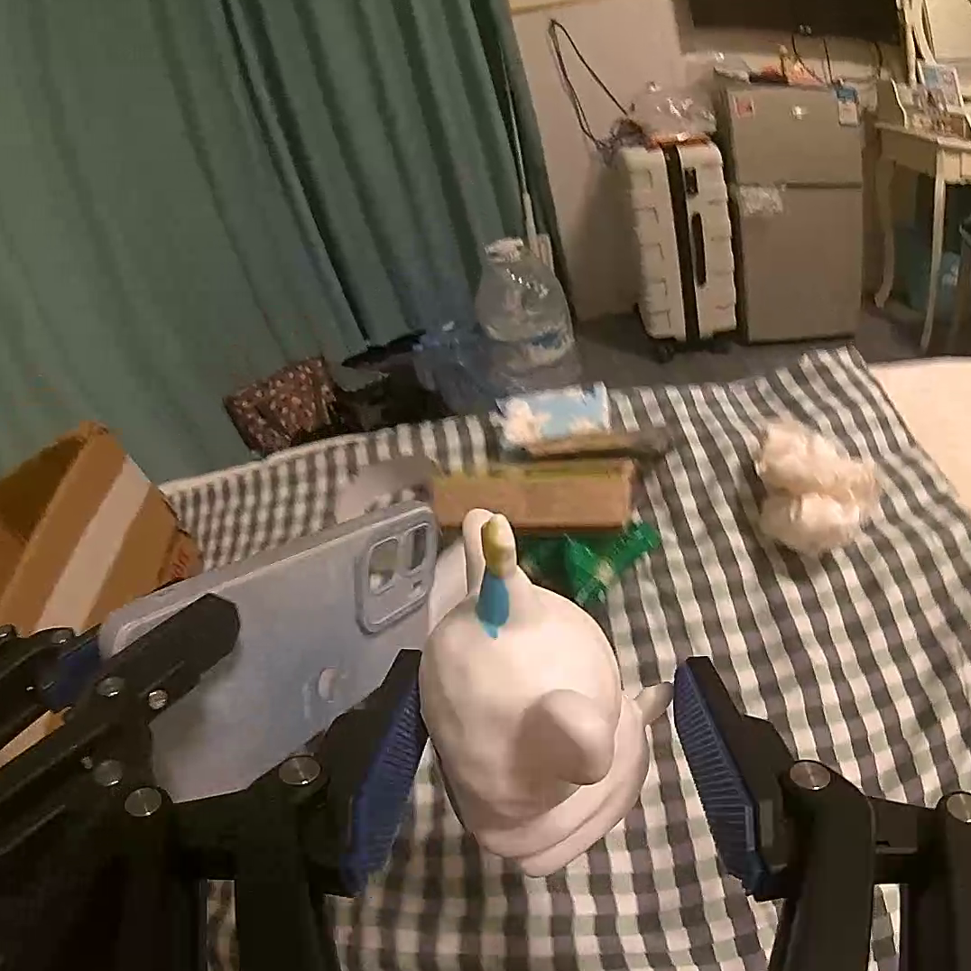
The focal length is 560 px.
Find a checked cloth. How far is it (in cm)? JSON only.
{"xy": [894, 662], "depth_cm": 22.1}
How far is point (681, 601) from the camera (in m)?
0.267
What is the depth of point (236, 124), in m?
1.202
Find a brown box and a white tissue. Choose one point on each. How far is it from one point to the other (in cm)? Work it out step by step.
Brown box: pixel (543, 495), depth ≈ 26.5 cm
White tissue: pixel (824, 491), depth ≈ 24.9 cm
Offset across the image ≈ 13.6 cm
Depth offset = 26.5 - 24.9 = 1.6 cm
Straight-line distance = √(offset across the image² + depth offset²) = √(13.6² + 1.6²) = 13.7 cm
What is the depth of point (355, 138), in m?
1.413
